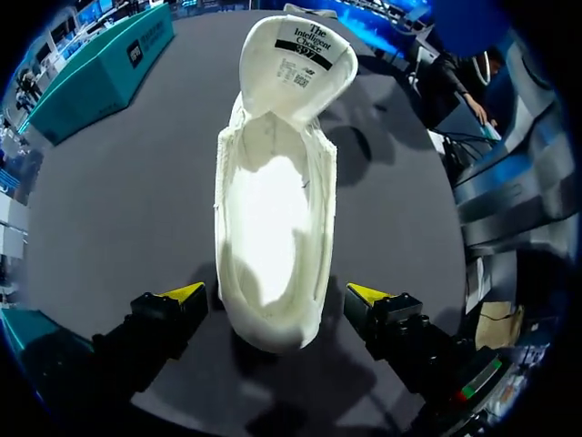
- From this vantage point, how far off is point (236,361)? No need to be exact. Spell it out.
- sixteen centimetres
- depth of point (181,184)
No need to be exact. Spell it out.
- twenty-one centimetres
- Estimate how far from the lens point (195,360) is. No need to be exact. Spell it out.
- sixteen centimetres
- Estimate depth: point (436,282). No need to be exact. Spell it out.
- twenty-two centimetres
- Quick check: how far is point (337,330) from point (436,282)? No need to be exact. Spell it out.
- eighteen centimetres
